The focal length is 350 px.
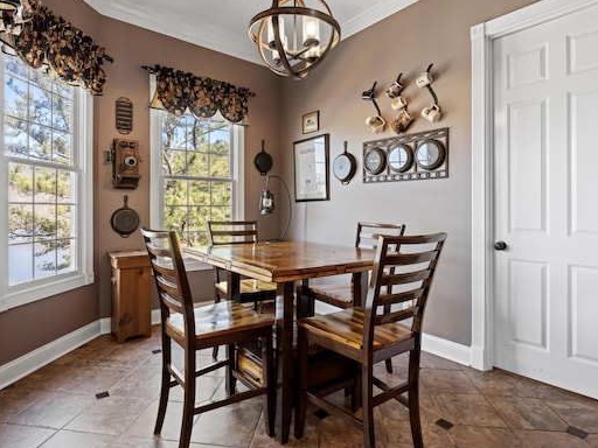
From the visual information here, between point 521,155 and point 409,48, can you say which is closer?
point 521,155

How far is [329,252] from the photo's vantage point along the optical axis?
223 centimetres

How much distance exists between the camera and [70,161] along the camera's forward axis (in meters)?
2.90

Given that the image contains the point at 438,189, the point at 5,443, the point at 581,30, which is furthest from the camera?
the point at 438,189

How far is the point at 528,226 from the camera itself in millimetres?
2444

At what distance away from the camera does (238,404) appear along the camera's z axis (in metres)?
2.11

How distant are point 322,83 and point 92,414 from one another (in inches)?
139

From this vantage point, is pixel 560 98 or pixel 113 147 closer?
pixel 560 98

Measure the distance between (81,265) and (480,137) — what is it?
336 centimetres

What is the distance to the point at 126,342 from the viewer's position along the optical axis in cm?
298

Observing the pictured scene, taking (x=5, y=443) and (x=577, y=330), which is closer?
(x=5, y=443)

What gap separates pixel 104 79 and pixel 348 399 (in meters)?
3.10

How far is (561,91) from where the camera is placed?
226cm

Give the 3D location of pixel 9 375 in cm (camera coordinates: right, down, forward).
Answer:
(-191, 100, 227)

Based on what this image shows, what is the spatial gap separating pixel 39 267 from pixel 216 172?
1923mm

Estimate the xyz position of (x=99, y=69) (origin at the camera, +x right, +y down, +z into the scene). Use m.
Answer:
(-1.67, -1.30, 2.86)

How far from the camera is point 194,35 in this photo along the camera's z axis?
11.9 feet

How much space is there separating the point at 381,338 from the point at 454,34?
94.6 inches

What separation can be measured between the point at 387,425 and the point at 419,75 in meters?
2.58

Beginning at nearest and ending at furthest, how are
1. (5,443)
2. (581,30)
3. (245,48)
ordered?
1. (5,443)
2. (581,30)
3. (245,48)

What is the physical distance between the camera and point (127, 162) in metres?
3.13

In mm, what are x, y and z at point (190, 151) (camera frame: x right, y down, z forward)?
(-1176, -793, 3747)

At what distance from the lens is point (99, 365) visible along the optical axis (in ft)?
8.36
